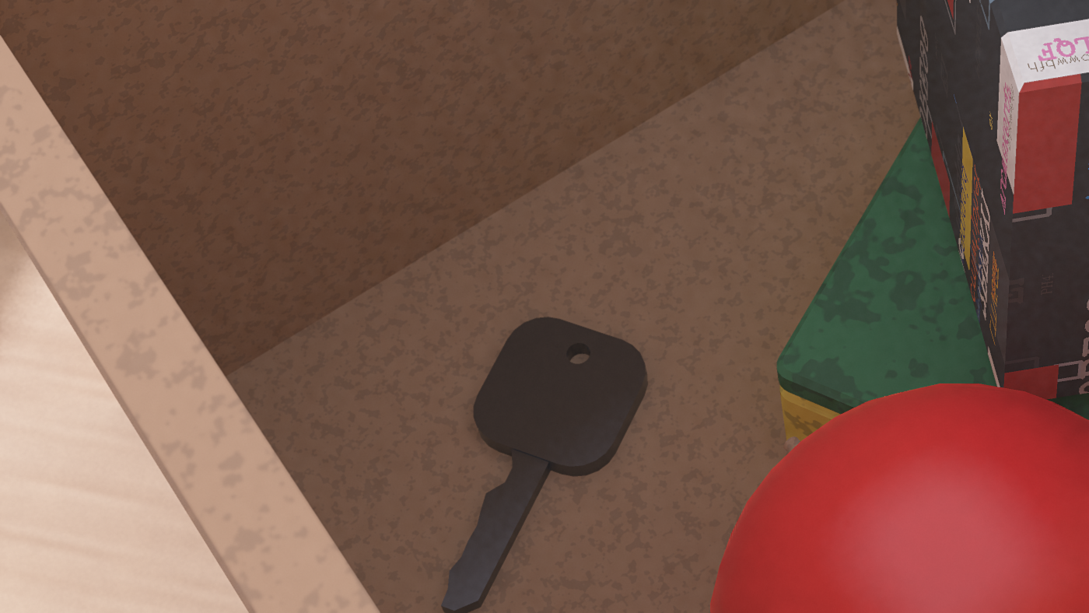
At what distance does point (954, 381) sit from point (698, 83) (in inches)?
3.60

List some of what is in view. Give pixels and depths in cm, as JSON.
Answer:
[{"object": "key", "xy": [544, 432], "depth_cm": 39.6}]

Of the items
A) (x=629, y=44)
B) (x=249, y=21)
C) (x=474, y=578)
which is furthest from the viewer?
(x=629, y=44)

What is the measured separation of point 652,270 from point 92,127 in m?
0.105

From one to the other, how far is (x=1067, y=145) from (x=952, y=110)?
0.153 feet

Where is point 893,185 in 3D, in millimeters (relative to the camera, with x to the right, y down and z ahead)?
(55, -19, 382)

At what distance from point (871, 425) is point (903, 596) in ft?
0.089

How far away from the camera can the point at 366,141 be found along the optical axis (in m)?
0.390

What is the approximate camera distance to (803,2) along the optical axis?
430mm

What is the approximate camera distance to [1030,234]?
318 mm

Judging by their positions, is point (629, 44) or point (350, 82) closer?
point (350, 82)

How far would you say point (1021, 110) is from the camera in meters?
0.299

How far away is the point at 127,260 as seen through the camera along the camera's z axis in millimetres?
224

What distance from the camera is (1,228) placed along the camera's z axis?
44.2 centimetres

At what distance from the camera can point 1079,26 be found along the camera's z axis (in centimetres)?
30.1

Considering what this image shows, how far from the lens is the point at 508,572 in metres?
0.387

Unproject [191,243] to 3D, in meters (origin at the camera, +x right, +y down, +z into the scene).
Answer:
(-0.056, -0.010, 0.384)
